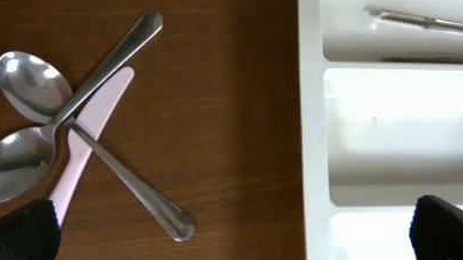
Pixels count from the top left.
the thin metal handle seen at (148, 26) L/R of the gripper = Left
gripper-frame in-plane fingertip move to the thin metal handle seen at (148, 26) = 75 millimeters left, 22 millimeters down
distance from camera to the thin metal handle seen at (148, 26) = 315 millimeters
